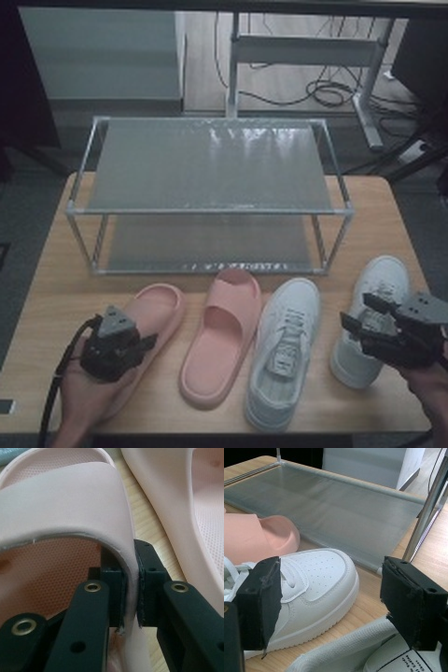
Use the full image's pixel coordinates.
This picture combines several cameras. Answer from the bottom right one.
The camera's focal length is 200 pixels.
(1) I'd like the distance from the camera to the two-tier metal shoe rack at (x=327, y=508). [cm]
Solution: 43.0
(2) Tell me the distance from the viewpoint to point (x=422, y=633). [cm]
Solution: 7.7
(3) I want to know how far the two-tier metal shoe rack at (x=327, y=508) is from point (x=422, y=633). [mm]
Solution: 382
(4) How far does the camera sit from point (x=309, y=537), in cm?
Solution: 34.5
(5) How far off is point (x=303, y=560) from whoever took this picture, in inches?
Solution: 8.8
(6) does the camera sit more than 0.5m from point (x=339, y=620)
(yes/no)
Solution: no
